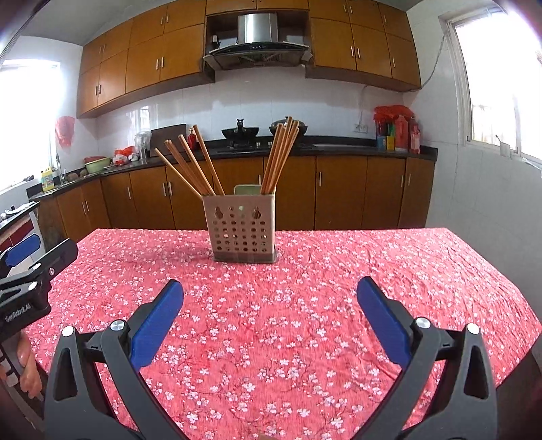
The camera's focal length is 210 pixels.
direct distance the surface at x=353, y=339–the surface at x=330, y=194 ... 1354 mm
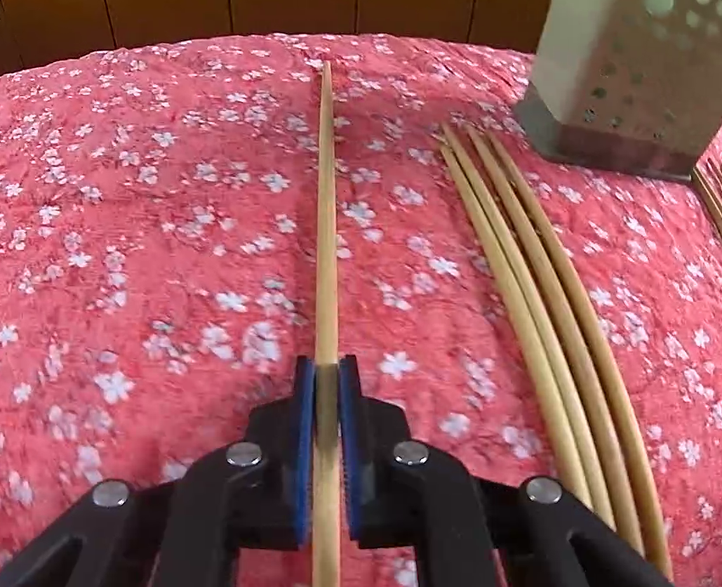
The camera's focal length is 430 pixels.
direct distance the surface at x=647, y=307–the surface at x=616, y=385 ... 49 mm
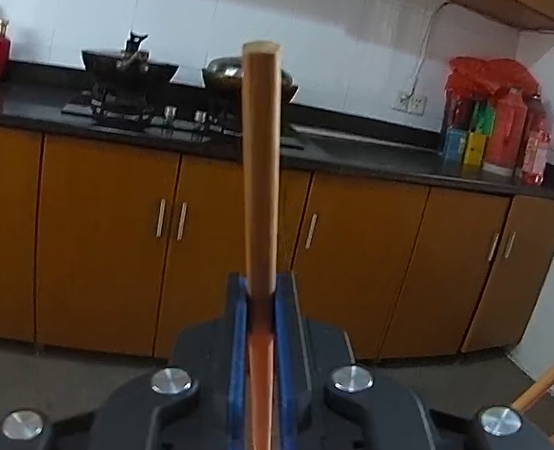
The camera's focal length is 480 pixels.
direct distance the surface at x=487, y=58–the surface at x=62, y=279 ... 1947 mm
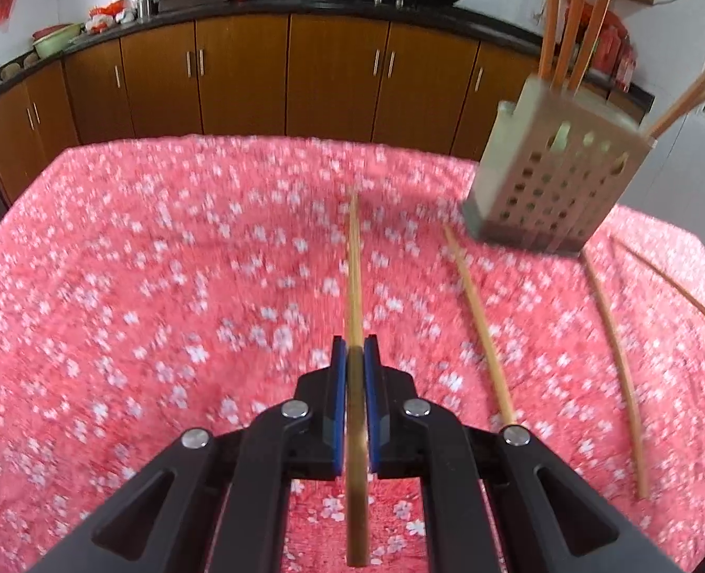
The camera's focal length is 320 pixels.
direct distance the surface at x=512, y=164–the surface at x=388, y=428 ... 192 mm
